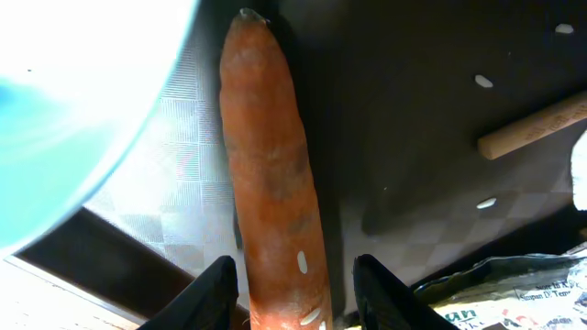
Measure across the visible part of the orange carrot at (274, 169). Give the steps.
Actual span ≈ 2.1 cm
Edge pixels: (232, 176), (309, 165)
Apparent span = √((309 − 232)² + (176 − 165)²) = 78 px
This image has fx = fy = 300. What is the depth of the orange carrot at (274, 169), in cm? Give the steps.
Depth = focal length × actual span ÷ apparent span = 300 × 2.1 ÷ 78 = 8.1 cm
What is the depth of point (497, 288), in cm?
11.4
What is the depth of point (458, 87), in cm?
8.5
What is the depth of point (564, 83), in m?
0.089
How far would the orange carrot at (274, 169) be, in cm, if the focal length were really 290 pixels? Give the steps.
Depth = focal length × actual span ÷ apparent span = 290 × 2.1 ÷ 78 = 7.8 cm
